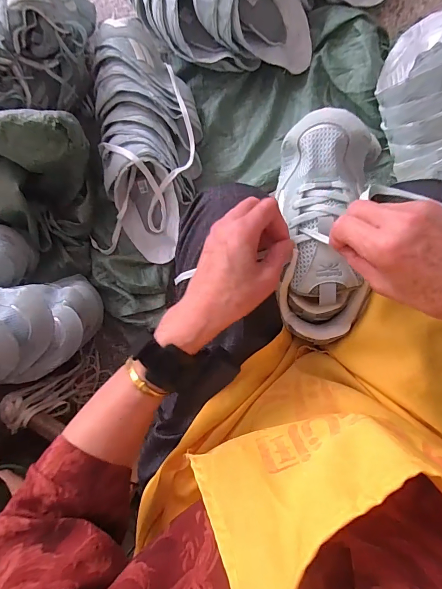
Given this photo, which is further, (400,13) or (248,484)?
(400,13)

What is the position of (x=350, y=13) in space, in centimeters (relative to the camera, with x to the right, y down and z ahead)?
(26.0, -56.2, 70.6)

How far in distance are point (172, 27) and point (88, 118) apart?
0.301 meters

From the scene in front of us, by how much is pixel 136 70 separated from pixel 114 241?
0.363m

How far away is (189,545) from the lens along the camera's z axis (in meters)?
0.228

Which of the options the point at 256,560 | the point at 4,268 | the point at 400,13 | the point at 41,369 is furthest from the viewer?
the point at 400,13

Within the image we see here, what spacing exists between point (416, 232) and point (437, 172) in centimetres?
46.8

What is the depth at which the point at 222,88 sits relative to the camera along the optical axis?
79.8 cm

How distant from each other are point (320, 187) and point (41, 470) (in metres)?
0.353

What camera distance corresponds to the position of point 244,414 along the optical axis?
35.4 cm

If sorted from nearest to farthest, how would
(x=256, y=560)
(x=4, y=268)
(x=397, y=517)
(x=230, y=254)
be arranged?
(x=256, y=560)
(x=397, y=517)
(x=230, y=254)
(x=4, y=268)

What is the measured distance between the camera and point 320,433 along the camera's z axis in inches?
10.77

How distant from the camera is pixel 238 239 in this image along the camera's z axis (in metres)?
0.297

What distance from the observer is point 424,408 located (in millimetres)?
335

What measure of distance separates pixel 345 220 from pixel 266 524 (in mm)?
223

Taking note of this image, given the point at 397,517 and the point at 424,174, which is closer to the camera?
the point at 397,517

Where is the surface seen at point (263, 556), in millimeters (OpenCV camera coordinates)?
(24, 145, 195)

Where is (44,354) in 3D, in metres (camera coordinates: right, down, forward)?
(-0.304, 0.104, 0.607)

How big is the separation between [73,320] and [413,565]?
23.42 inches

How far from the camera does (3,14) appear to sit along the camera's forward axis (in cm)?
59.6

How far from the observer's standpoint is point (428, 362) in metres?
0.341

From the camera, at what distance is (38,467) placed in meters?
0.277

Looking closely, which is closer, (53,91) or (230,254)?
(230,254)
